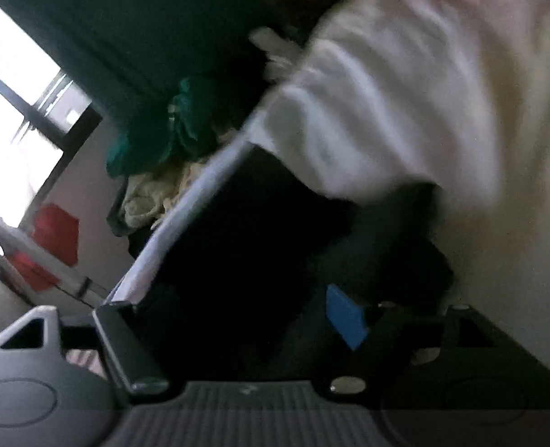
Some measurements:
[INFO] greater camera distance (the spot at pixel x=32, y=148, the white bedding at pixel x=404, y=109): spot at pixel x=32, y=148
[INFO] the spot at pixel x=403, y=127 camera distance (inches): 10.7
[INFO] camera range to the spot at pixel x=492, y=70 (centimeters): 22.5
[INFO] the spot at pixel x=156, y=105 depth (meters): 1.341
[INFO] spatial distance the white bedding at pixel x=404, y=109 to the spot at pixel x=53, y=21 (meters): 1.503
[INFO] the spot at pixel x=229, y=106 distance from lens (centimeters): 107.7
